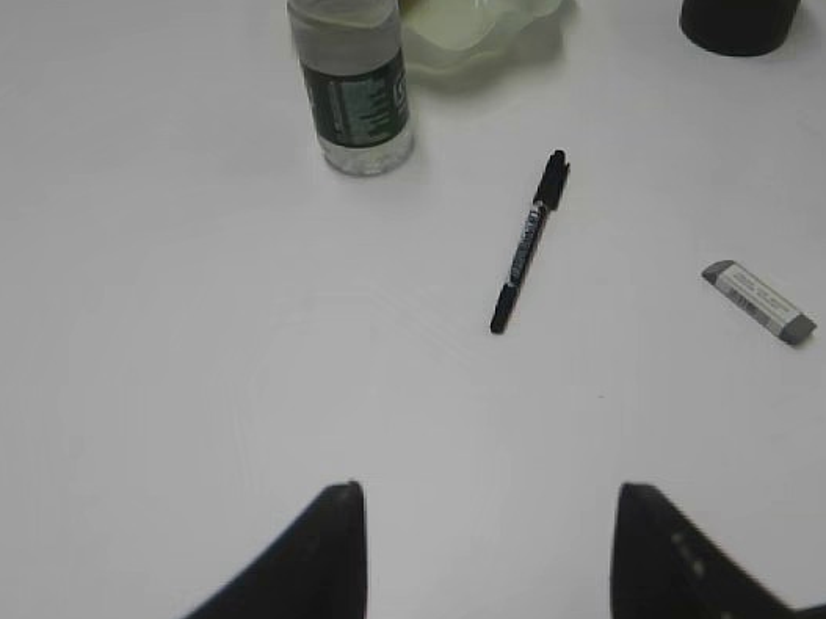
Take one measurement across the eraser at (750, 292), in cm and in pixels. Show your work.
True size ≈ 6.4 cm
Edges: (714, 263), (808, 339)
Apparent size = √((808 - 714)² + (339 - 263)²) = 121 px
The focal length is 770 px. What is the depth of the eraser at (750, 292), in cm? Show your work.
Depth = focal length × true size / apparent size = 770 × 6.4 / 121 = 40.7 cm
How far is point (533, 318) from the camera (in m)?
0.423
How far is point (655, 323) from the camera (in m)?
0.420
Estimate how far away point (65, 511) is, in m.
0.365
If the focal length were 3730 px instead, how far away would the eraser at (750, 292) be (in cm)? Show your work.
Depth = focal length × true size / apparent size = 3730 × 6.4 / 121 = 197.3 cm
